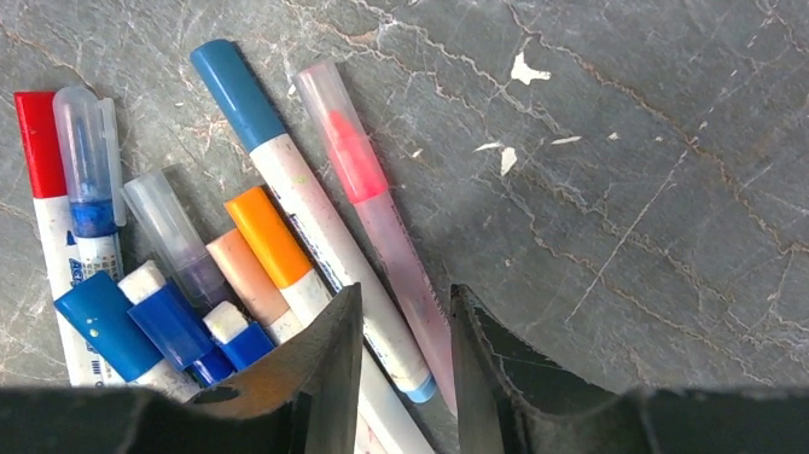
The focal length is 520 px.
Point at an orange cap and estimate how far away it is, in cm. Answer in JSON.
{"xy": [281, 257], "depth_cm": 15.5}
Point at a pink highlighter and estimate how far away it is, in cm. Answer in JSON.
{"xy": [318, 82], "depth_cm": 14.5}
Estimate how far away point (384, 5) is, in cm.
14.2
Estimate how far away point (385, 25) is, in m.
0.144
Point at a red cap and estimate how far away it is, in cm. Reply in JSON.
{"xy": [33, 102], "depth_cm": 14.6}
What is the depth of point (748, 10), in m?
0.136
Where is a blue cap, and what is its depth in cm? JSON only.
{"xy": [232, 83], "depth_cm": 14.4}
